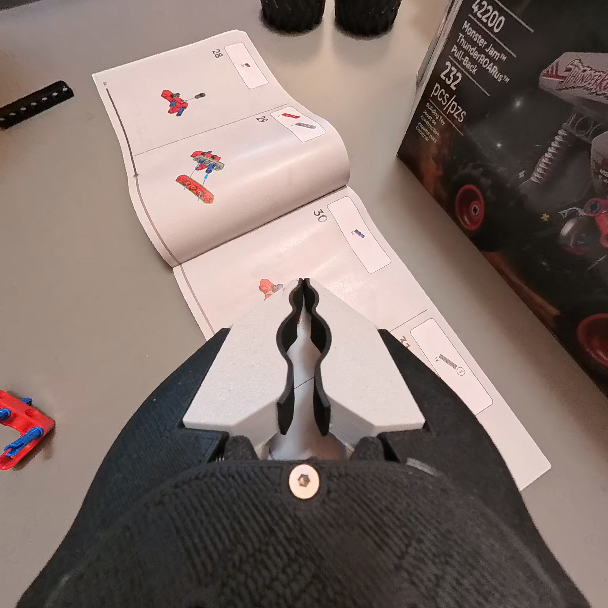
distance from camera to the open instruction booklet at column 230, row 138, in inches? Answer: 6.6
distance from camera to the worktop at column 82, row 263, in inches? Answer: 6.2
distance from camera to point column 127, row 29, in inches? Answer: 8.6
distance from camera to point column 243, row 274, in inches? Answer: 6.1
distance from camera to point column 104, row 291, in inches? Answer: 6.0
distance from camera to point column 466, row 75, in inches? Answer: 4.8
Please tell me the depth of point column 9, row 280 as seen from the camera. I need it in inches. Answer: 6.1
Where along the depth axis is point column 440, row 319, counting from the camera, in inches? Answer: 6.0
